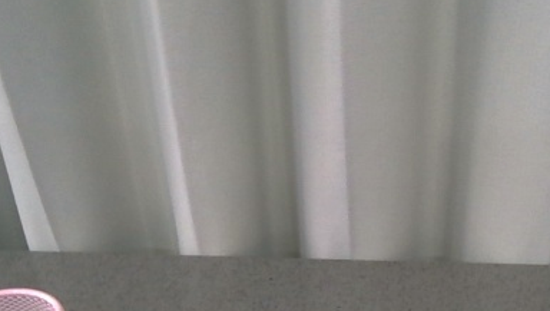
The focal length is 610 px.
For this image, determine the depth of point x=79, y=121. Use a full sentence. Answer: From the viewpoint of this photo, point x=79, y=121 is 64 centimeters away.
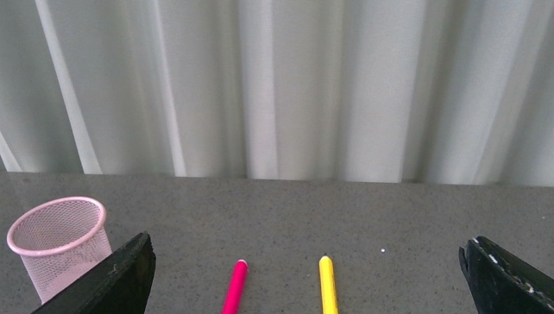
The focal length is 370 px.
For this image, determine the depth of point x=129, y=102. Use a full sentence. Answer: From the viewpoint of this photo, point x=129, y=102 is 63 centimeters away.
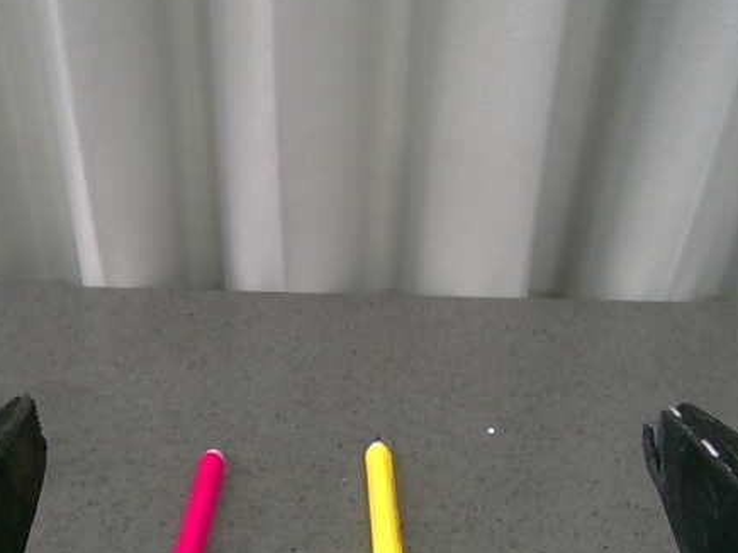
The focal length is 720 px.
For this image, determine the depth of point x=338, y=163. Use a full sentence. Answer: From the viewpoint of this photo, point x=338, y=163 is 59 centimeters away.
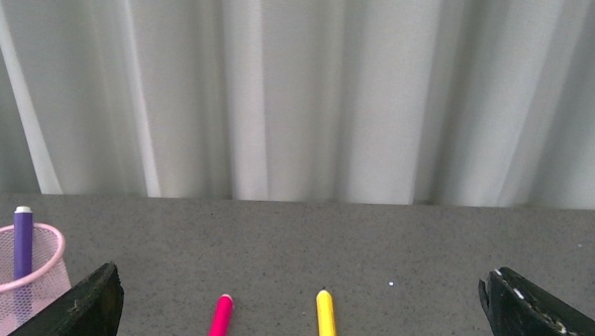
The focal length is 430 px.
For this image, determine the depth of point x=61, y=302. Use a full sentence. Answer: From the viewpoint of this photo, point x=61, y=302 is 8 centimeters away.
